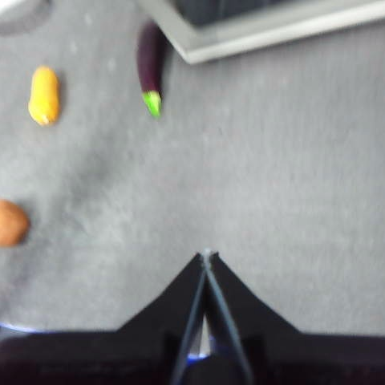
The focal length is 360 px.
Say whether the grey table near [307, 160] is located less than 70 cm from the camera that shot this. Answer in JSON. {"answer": true}
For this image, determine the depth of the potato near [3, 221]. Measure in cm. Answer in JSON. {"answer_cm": 52.8}
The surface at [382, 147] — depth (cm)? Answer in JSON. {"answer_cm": 34.1}
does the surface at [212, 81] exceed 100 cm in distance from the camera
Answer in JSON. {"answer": false}
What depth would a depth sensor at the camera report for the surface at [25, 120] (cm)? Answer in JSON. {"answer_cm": 70.0}
